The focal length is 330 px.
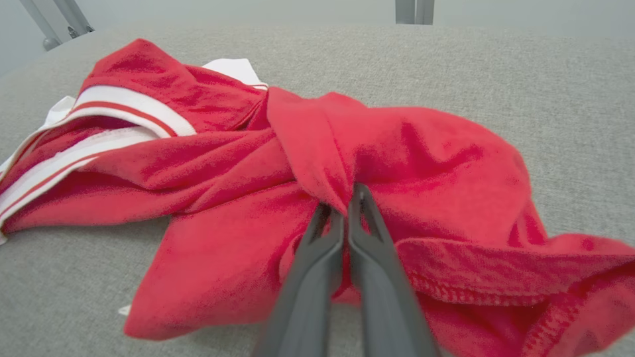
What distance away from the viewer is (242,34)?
0.391 meters

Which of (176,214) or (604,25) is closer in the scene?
(176,214)

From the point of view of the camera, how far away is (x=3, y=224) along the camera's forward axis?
0.218 m

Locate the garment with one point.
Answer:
(229, 163)

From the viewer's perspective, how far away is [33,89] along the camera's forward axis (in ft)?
1.292

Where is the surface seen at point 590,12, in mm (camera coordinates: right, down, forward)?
(446, -270, 486)

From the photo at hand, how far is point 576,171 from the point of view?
0.565 ft

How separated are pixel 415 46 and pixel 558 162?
175 mm

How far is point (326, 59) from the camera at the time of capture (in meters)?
0.305

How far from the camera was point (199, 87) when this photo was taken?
0.206 metres

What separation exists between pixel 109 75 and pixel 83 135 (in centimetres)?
4.3

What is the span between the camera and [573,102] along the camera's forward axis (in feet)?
0.691

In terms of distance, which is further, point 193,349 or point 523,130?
point 523,130

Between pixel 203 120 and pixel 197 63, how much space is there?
17.6cm

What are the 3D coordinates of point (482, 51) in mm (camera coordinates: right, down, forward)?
(147, -113, 277)

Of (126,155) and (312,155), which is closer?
(312,155)

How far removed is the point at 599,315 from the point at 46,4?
1360 millimetres

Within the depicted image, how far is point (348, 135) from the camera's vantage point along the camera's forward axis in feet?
0.413
